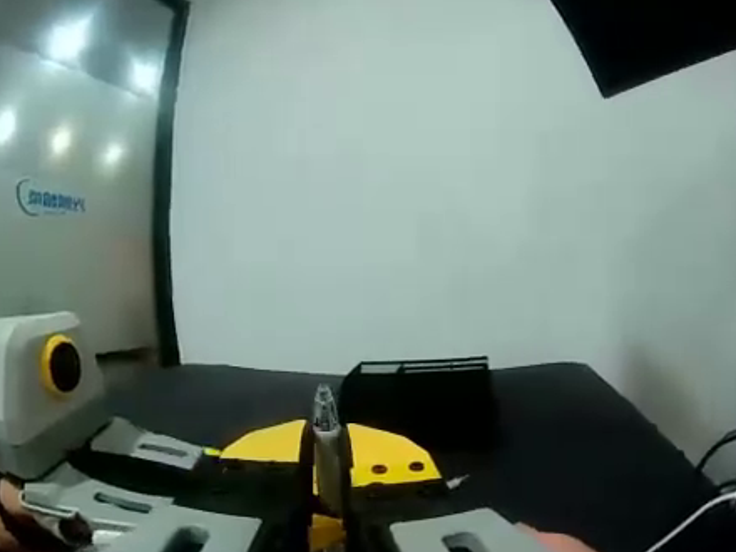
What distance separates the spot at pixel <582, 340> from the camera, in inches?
About 29 in
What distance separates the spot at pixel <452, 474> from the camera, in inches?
About 15 in
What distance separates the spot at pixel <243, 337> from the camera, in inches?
About 40 in
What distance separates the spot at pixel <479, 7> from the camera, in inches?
About 31 in
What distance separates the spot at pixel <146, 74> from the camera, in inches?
About 39 in
